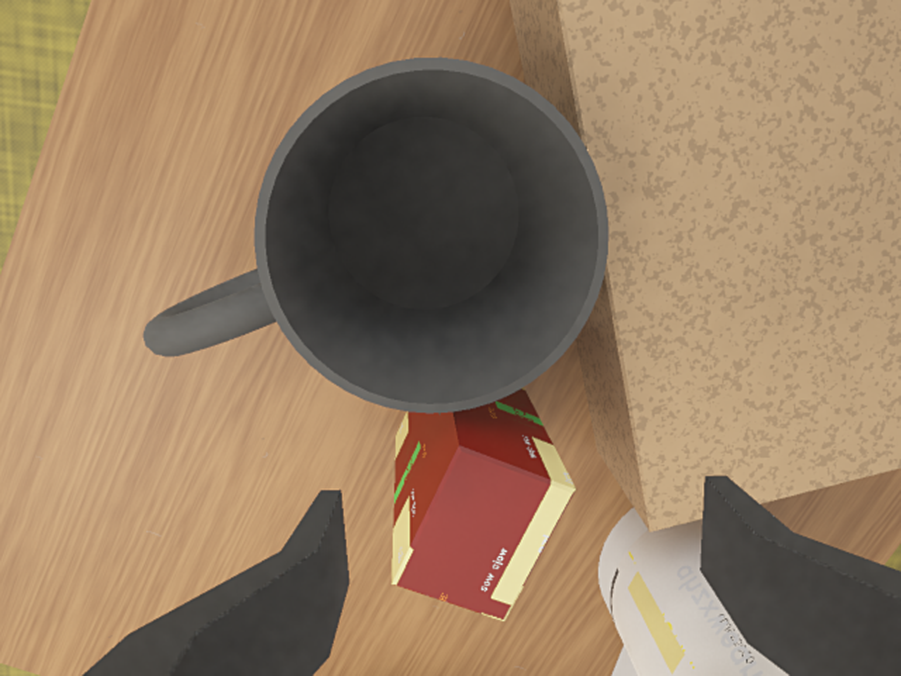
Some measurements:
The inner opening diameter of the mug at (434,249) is 71 millimetres.
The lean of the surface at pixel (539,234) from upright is 6°.
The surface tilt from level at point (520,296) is 85°.
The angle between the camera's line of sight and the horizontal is 73°.
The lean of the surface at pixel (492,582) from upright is 90°.
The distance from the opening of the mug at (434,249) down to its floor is 69 millimetres.
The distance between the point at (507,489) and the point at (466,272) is 86 millimetres.
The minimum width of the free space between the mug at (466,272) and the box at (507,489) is 4 millimetres.
